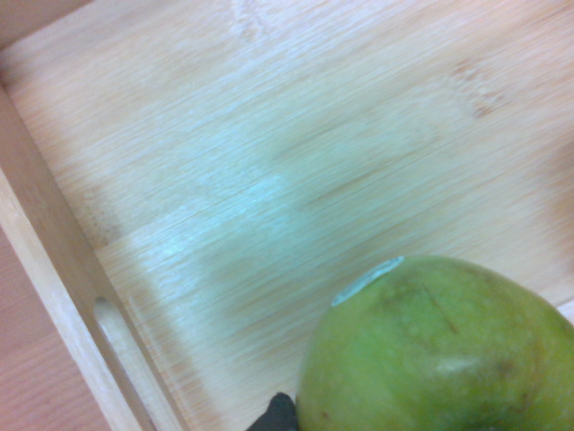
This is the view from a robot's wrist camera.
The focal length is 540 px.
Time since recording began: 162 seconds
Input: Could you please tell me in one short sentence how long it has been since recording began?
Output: It has been 162 seconds since recording began.
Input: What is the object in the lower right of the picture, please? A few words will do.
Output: A green fruit, like an apple or mango
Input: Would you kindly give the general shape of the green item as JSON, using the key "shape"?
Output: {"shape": "round"}
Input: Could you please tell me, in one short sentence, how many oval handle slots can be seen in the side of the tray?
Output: One handle slot can be seen.
Input: So how far away from us is the bare tray floor near 269,180 in this picture? Use cm.
Output: Approx. 18.7cm.
